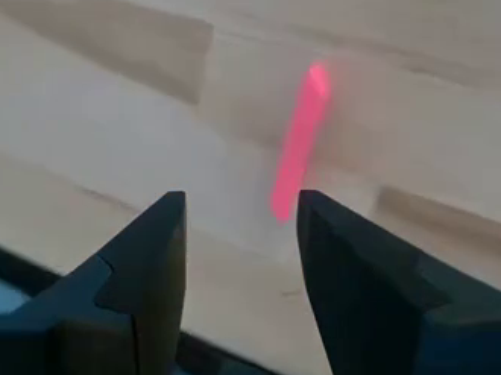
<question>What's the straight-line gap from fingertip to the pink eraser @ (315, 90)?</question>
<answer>Roughly 69 millimeters</answer>
